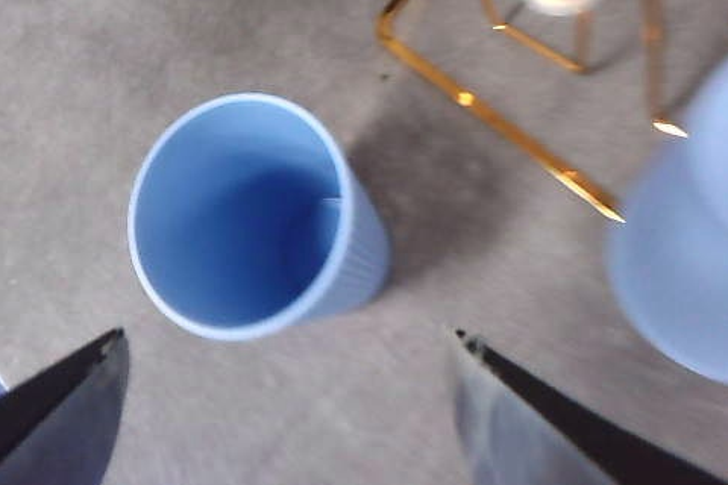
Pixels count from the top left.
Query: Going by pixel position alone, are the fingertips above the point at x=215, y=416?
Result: Yes.
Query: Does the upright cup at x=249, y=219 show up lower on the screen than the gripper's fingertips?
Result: No.
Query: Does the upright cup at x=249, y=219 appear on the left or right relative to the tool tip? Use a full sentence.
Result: In this image, the upright cup at x=249, y=219 sits on the gripper's left.
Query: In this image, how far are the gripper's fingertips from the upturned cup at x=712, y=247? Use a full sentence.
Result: The distance separating the upturned cup at x=712, y=247 from the fingertips is 103 mm.
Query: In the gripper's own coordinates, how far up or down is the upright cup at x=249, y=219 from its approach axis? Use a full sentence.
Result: The gripper's vertical error to the upright cup at x=249, y=219, expressed in its own frame, is 37 mm down.
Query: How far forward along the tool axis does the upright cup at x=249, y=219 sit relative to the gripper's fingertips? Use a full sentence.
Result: To be level with the upright cup at x=249, y=219, the gripper must still advance 161 mm.
